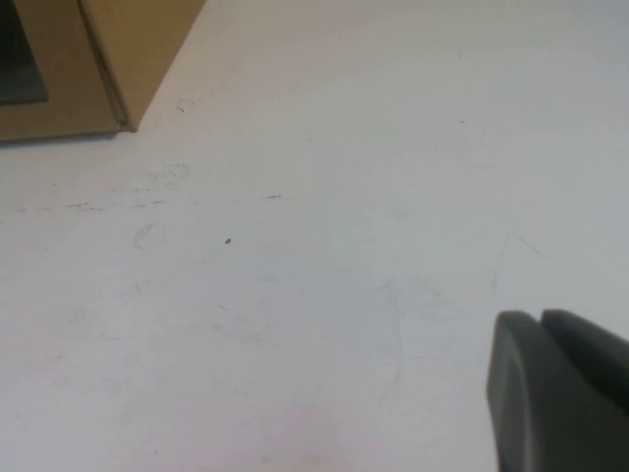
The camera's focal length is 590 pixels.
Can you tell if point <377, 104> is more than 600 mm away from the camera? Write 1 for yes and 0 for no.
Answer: 0
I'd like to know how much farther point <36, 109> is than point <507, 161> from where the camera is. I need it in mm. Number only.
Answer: 81
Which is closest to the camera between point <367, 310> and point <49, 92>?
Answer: point <367, 310>
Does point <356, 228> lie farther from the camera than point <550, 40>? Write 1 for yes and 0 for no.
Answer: 0
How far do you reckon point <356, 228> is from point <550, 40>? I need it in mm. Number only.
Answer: 285
